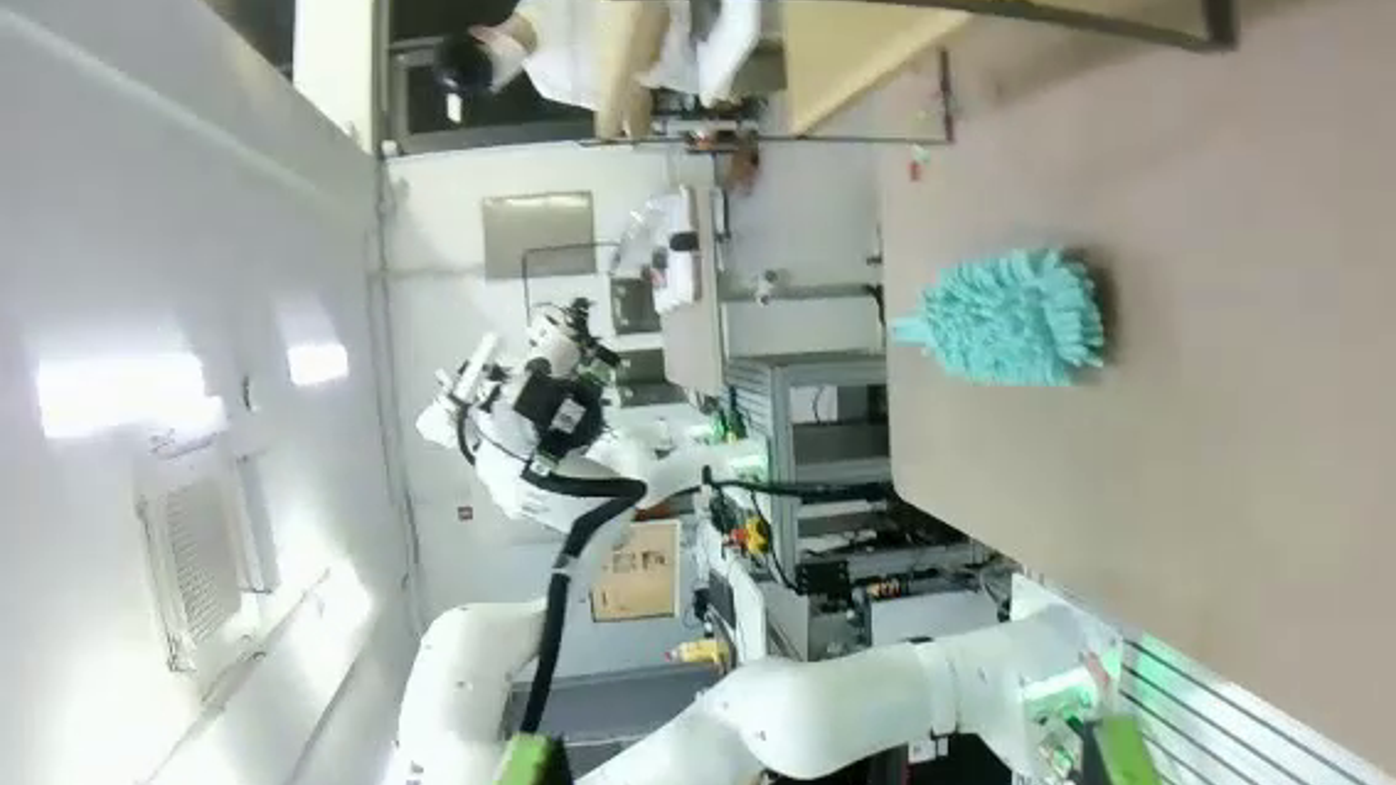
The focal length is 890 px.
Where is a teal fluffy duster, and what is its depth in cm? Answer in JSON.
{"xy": [1015, 318], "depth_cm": 64.9}
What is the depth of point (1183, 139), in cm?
49.8
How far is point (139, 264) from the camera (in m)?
2.379
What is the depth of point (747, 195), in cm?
533.1
